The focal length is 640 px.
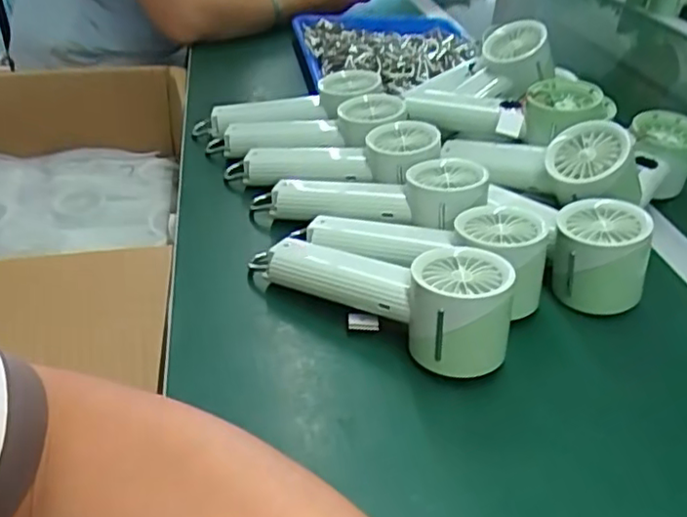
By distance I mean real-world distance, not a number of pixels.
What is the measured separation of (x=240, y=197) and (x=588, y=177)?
0.29 m

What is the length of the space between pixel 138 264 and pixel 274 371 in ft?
0.58

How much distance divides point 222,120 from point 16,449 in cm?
41.8

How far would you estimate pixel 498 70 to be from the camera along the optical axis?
24.92 inches

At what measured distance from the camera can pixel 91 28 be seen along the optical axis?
3.182 feet

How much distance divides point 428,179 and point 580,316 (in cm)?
15.1

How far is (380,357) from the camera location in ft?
1.36

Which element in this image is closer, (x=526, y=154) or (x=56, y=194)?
(x=526, y=154)

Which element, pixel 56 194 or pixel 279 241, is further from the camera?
pixel 56 194

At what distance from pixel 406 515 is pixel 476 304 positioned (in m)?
0.12

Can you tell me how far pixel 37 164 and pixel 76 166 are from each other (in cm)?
6.4

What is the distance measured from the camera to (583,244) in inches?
17.20

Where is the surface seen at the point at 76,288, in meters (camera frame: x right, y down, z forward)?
(-0.227, 0.026, 0.539)

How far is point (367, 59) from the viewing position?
735 mm

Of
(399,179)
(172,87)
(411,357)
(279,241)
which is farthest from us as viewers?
(172,87)

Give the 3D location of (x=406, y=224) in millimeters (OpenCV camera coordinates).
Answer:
(47, -26, 479)

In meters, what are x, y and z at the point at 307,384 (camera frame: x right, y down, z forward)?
(-0.022, 0.078, 0.395)

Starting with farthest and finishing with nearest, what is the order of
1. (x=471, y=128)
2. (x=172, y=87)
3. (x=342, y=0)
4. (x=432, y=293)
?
(x=342, y=0) → (x=172, y=87) → (x=471, y=128) → (x=432, y=293)

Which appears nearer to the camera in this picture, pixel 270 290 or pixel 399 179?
pixel 270 290

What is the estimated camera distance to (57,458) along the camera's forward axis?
26.0cm

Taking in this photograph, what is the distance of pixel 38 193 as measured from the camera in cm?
81.0

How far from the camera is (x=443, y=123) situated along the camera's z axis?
2.025ft

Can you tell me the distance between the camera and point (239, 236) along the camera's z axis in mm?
522
